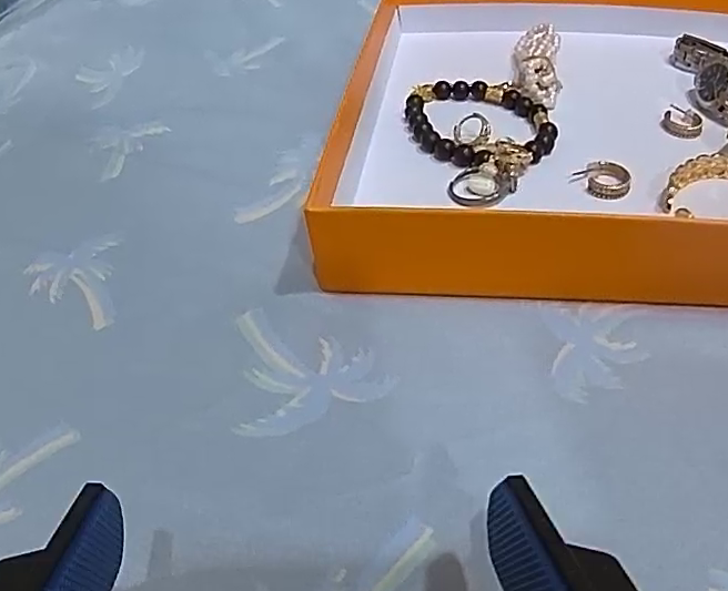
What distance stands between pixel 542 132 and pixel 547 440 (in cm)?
13.6

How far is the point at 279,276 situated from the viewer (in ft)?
0.706

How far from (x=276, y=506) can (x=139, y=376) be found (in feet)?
0.205

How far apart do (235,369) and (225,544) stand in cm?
5.5

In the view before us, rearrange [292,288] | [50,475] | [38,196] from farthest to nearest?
[38,196] → [292,288] → [50,475]

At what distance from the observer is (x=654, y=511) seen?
5.54 inches

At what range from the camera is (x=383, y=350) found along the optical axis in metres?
0.187

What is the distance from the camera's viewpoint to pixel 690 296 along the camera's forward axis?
182 mm

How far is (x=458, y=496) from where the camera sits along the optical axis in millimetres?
151

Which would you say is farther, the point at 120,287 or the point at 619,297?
the point at 120,287

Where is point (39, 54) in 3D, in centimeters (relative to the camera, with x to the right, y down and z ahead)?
(-20.5, -15.7, 38.3)

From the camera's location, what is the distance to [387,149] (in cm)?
26.2

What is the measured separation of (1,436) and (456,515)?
0.424 ft

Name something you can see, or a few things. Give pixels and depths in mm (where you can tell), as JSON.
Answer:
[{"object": "silver ring", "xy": [476, 189]}, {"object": "pale blue cloth", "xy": [102, 366], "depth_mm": 193}, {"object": "black beaded bracelet", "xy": [441, 130]}, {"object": "small hoop earring", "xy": [607, 180]}, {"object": "pearl ornament", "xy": [537, 72], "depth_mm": 279}, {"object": "shallow orange box", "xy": [629, 263], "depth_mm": 178}]

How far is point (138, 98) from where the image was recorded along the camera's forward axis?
32.5 centimetres

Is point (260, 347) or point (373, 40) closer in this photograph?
point (260, 347)

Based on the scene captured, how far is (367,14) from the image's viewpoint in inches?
14.24

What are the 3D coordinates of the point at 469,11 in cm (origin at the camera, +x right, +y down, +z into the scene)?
(5.7, -14.7, 33.1)
